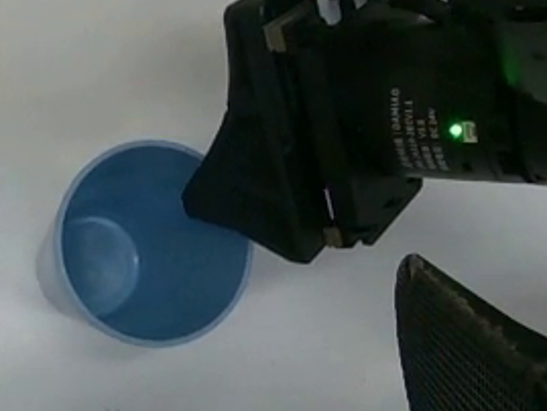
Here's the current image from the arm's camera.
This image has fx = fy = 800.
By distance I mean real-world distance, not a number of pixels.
pixel (249,60) to pixel (214,232) dist: 12 cm.
pixel (299,88) range from camera: 27 cm.
camera-to-pixel (214,232) distance: 37 cm.
depth reading for pixel (249,60): 27 cm.
farthest of pixel (116,29) and pixel (291,232): Pixel (116,29).
